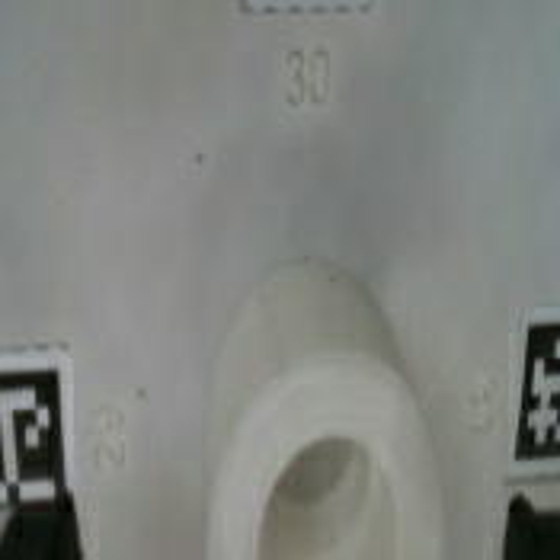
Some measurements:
**Could you estimate how far the point at x=264, y=440 is from the camera? Roughly is fine.**
roughly 3 inches

**Along the viewing direction, how far away is the point at x=139, y=516? Roughly is fine.**
roughly 4 inches

**What distance separates the point at x=283, y=296 from the camera? Roughly is fine.**
roughly 4 inches

